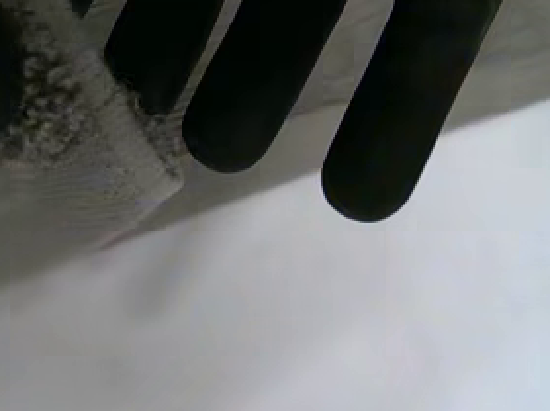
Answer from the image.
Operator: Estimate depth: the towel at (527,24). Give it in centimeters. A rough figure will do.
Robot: 33
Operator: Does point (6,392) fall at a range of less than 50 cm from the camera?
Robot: yes
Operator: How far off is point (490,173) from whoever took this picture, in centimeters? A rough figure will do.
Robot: 30
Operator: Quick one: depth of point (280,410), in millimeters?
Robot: 242
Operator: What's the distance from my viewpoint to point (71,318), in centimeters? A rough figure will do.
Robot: 22
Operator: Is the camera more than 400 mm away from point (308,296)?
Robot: no
